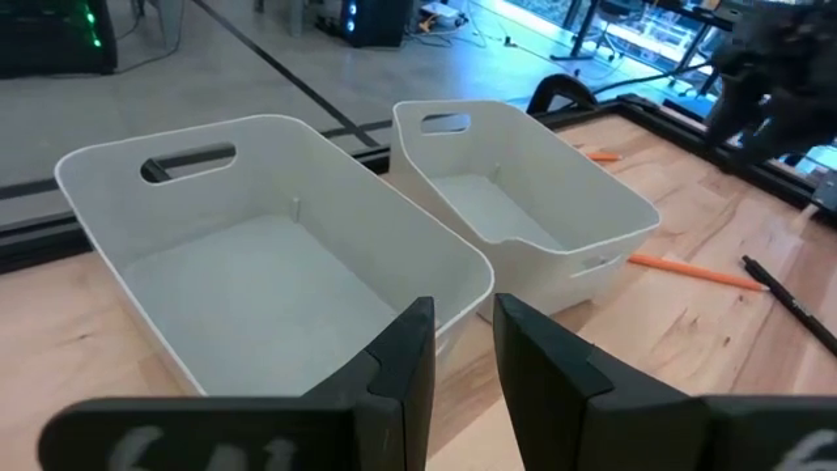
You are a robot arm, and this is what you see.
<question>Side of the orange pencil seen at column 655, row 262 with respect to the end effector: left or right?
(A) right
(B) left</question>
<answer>(A)</answer>
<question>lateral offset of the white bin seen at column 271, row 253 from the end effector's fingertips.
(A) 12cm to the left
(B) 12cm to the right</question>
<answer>(A)</answer>
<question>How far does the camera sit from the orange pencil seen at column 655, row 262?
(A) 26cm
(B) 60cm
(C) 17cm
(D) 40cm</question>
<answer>(D)</answer>
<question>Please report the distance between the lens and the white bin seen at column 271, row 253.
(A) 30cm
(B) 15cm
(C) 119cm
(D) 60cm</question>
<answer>(A)</answer>
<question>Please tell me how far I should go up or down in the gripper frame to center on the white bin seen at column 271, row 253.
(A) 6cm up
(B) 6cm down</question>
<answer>(B)</answer>
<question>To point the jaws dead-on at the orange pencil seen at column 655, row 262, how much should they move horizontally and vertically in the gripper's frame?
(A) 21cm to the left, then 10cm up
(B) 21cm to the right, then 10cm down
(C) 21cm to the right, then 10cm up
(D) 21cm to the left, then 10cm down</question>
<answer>(B)</answer>
